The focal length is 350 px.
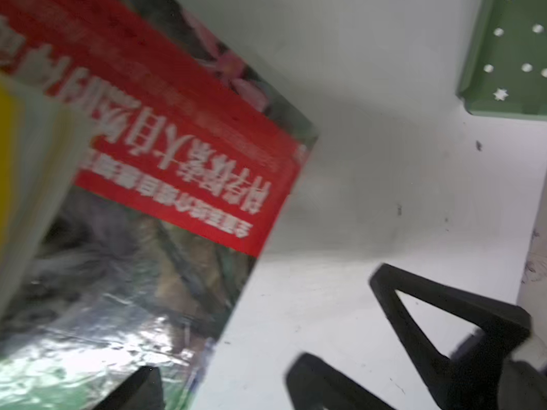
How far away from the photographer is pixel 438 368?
7.26 inches

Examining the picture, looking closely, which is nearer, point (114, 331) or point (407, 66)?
point (114, 331)

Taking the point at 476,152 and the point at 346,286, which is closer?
the point at 346,286

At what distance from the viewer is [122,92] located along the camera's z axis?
0.12m

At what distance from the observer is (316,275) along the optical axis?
221 millimetres

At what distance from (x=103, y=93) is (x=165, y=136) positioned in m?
0.02

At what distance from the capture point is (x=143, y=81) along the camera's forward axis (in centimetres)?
11.7

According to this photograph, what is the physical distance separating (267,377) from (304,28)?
187 millimetres

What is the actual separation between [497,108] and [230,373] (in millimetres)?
257

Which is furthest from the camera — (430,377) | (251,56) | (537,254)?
(537,254)

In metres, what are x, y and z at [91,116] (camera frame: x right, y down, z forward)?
(-0.052, -0.025, 0.112)

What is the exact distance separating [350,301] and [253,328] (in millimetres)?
81

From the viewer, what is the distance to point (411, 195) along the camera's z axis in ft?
0.86

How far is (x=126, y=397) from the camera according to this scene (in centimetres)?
9.1

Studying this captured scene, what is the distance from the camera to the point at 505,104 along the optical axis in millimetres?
242

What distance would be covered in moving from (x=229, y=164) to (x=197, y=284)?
1.79 inches

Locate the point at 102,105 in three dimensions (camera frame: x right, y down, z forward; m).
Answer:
(-0.049, -0.028, 0.113)

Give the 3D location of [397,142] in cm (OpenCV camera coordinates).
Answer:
(9.1, -4.3, 23.8)

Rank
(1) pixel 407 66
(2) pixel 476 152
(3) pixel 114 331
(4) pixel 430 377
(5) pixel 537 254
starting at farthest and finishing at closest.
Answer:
(5) pixel 537 254, (2) pixel 476 152, (1) pixel 407 66, (4) pixel 430 377, (3) pixel 114 331

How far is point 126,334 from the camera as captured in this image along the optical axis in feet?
0.44

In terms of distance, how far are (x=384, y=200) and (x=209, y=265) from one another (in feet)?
0.48

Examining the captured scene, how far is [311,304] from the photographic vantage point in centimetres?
22.4

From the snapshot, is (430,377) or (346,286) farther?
(346,286)
